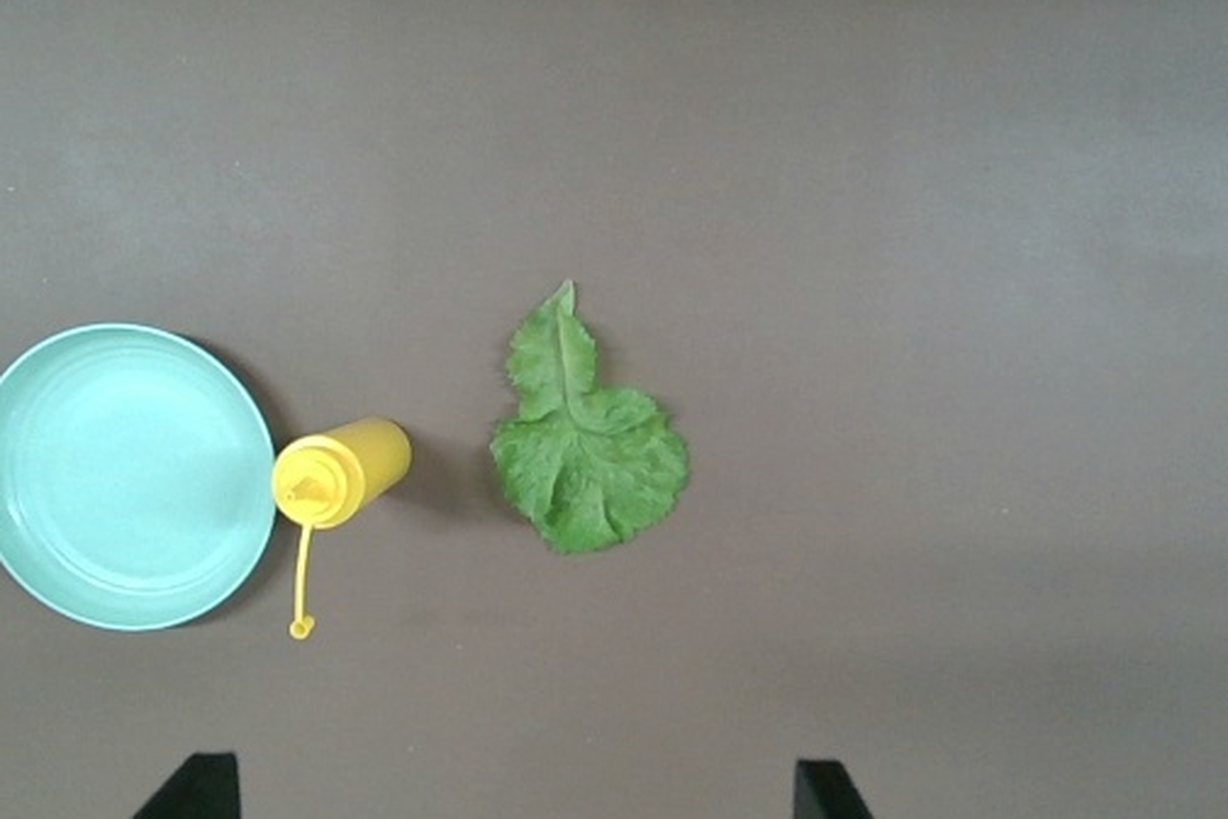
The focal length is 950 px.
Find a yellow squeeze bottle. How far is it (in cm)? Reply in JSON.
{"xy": [330, 471], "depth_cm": 46.7}
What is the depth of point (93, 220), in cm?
60.3
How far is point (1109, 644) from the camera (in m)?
0.62
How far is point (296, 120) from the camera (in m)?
0.59
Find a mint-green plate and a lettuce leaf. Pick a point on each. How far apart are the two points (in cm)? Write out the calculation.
Mint-green plate: pixel (120, 447), depth ≈ 61.4 cm
Lettuce leaf: pixel (590, 459), depth ≈ 60.4 cm
Difference in the image plane ≈ 30.8 cm
Depth difference = 61.4 − 60.4 = 1.0 cm
Distance = √(difference in the image plane² + depth difference²) = √(30.8² + 1.0²) = 30.8 cm
